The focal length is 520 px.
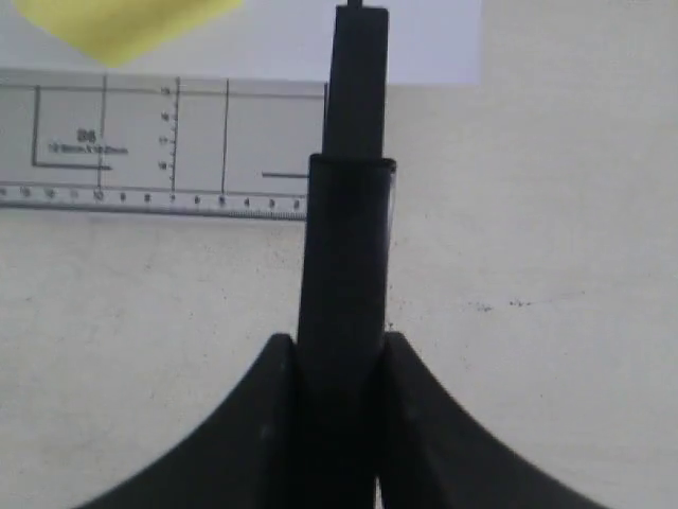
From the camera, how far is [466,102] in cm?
23.8

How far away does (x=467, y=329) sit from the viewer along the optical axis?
0.778ft

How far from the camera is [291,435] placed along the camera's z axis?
7.7 centimetres

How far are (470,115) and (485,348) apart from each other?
0.106 meters

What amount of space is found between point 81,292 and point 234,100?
122 millimetres

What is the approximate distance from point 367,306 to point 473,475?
35 millimetres

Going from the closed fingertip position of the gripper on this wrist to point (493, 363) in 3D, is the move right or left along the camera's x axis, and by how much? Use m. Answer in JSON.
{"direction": "right", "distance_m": 0.071}

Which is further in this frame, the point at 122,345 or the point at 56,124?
the point at 122,345

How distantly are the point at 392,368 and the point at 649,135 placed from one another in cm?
20.1

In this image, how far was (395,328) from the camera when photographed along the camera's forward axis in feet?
0.786

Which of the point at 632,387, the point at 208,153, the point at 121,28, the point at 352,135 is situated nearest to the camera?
the point at 352,135

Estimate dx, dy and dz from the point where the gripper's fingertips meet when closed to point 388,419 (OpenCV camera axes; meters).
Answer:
(0.009, -0.002, -0.036)

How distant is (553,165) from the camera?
0.770 ft

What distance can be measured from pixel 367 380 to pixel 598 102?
0.648 feet

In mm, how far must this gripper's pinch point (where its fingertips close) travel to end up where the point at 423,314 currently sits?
125

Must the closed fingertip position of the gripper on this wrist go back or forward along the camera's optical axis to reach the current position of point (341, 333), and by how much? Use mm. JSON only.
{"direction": "back", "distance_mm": 26}

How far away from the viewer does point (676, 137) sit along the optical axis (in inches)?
9.11

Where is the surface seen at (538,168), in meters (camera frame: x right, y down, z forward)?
(0.090, -0.029, 0.235)

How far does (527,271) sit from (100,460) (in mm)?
217

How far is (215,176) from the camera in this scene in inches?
8.15

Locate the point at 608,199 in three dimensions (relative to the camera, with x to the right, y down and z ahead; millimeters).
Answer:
(120, -14, 233)

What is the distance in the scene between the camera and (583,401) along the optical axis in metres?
0.234

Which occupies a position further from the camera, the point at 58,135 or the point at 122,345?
the point at 122,345

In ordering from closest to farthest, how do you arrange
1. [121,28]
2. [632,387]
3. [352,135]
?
[352,135] < [121,28] < [632,387]

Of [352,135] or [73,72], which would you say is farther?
[73,72]

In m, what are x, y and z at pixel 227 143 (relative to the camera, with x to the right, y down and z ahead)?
(-0.043, -0.035, 0.207)

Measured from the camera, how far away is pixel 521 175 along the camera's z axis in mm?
236
